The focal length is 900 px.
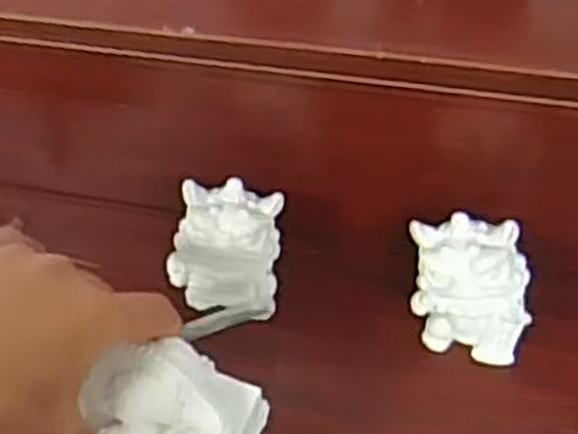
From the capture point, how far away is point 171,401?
469 millimetres

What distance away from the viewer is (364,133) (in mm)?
669

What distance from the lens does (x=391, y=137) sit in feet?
2.169

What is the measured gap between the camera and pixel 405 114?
0.656 meters

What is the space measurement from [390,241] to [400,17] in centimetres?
17.2

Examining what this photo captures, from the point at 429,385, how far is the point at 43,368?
305mm

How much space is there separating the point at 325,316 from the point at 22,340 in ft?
1.007

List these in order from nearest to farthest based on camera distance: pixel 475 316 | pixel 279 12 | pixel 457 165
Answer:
pixel 475 316 < pixel 457 165 < pixel 279 12

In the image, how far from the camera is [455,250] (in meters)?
0.573

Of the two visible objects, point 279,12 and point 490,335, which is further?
point 279,12

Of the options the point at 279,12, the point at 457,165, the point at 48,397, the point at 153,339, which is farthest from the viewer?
the point at 279,12

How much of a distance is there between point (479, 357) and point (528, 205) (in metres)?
0.114

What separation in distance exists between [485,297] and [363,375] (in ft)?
0.398

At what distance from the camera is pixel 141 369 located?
46.6cm

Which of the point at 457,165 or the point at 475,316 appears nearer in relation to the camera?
the point at 475,316

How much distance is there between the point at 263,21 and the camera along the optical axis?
0.732 meters

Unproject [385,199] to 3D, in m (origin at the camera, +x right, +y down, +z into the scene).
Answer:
(0.071, -0.013, 0.665)

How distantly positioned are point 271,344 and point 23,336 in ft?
0.987

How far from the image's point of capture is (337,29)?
0.707 m

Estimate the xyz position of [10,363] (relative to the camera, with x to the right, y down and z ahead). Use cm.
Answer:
(-12.4, 6.5, 40.2)

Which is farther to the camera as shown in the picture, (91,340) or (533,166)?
(533,166)

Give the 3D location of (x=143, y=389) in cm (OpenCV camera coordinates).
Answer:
(-7.5, 8.8, 46.7)

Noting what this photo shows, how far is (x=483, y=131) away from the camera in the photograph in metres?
0.639
